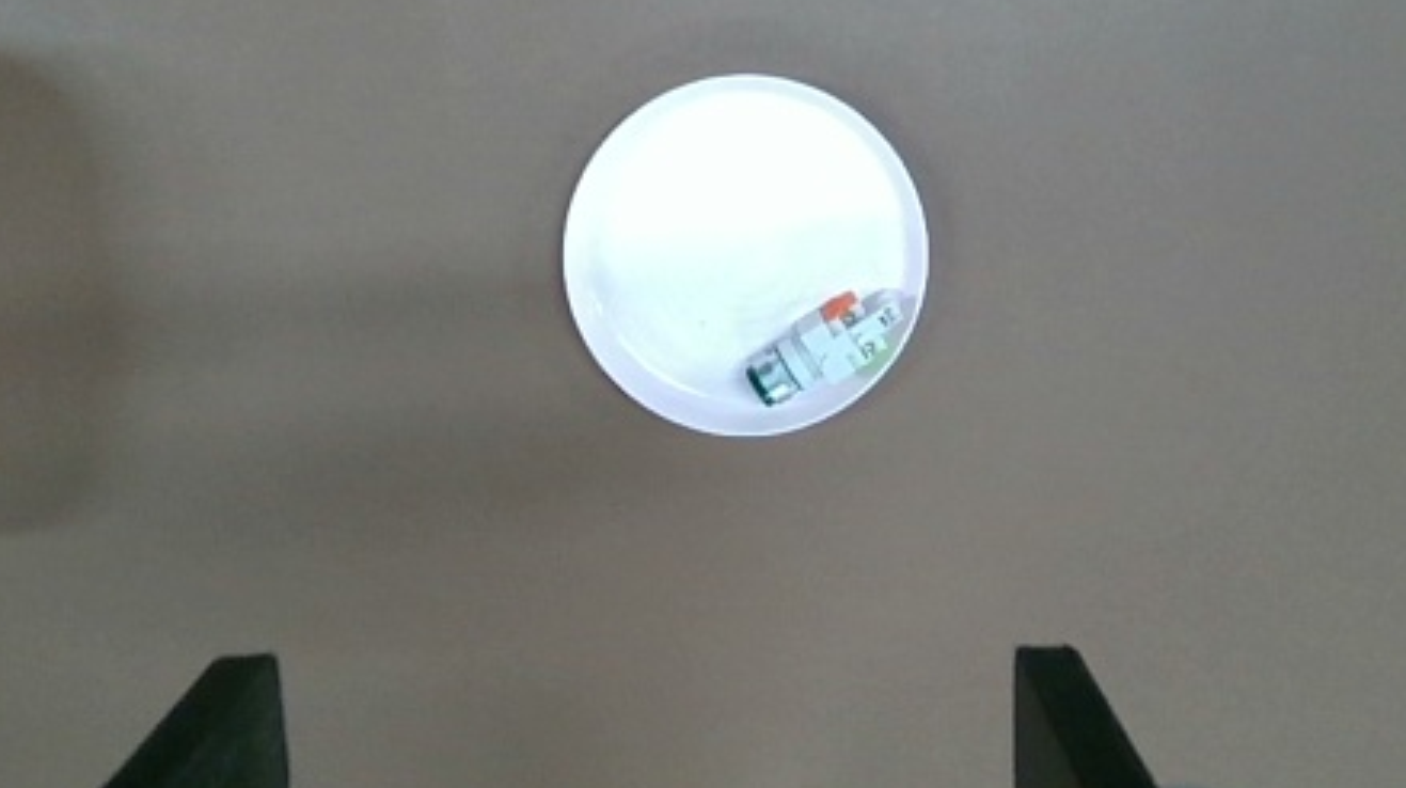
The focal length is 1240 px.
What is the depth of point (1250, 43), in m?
0.63
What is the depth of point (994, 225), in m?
0.64
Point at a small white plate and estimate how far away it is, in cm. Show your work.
Position in the image: (741, 203)
Endpoints: (565, 256), (927, 256)
Span in pixels = 927 - 565 = 362 px
Real span ≈ 18.4 cm
Distance from the camera = focal length * real span / span in pixels = 1240 * 18.4 / 362 = 63.0 cm
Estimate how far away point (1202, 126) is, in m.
0.64
